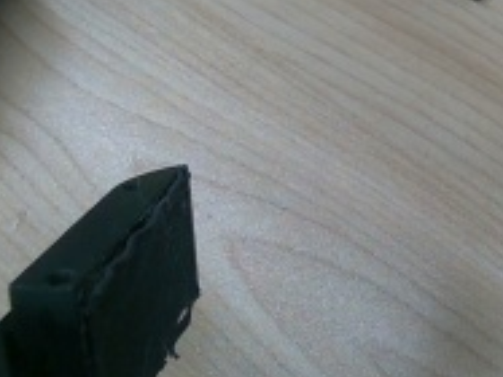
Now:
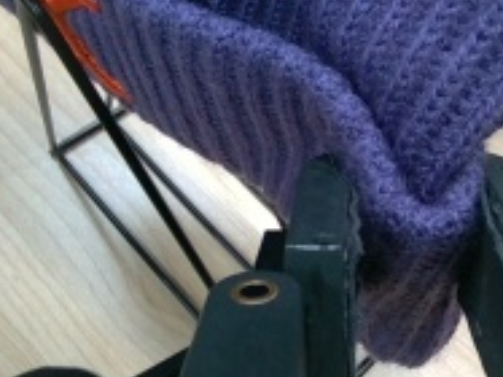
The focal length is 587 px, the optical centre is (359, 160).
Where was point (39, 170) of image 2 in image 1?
out of view
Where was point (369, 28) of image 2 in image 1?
moved
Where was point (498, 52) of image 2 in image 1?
moved
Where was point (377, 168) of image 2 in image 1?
moved
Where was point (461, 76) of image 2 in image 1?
moved
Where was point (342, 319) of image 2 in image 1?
on the gripper
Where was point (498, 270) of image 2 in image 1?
on the gripper
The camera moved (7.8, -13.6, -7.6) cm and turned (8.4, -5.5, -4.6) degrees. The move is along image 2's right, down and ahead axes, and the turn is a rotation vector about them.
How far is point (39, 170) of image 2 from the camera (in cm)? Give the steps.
Match in image 1: out of view, so can't triangulate
Depth by eye ≈ 29.8 cm
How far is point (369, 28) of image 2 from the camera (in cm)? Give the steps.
Match in image 1: it moved, so can't triangulate
Depth by eye ≈ 8.0 cm
